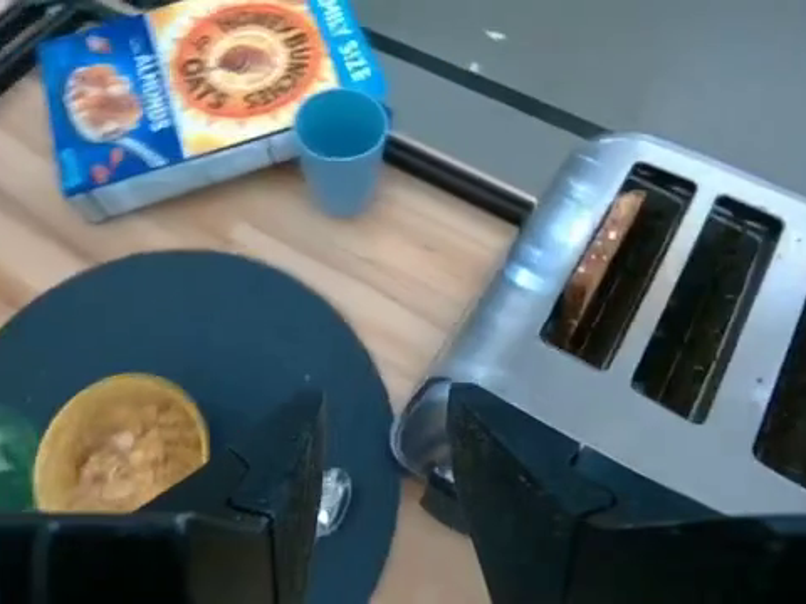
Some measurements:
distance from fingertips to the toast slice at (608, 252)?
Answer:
The gap is 0.231 metres.
